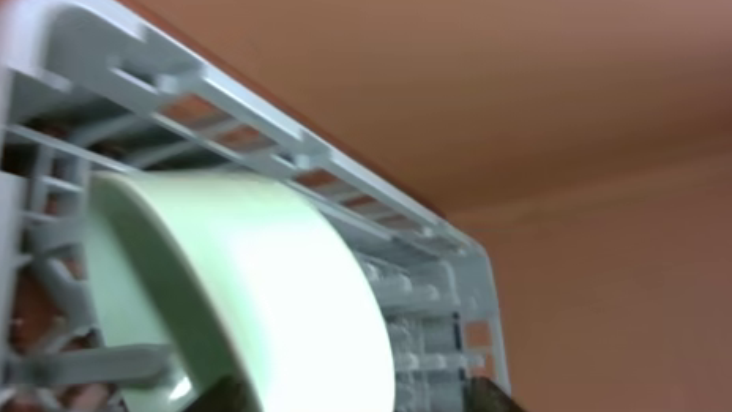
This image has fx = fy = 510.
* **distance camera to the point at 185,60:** 19.6 centimetres
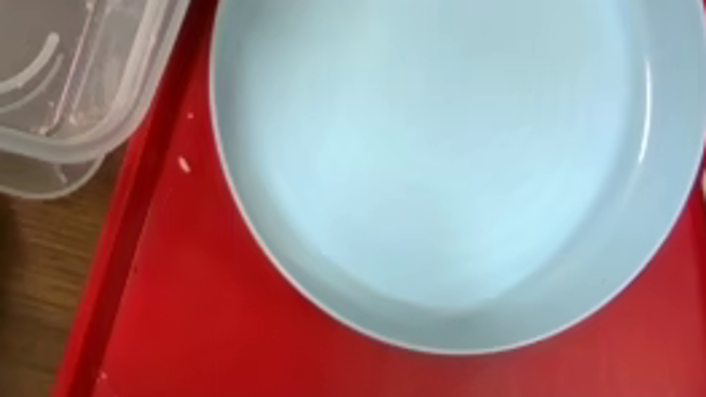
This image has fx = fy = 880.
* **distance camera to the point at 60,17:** 27.7 centimetres
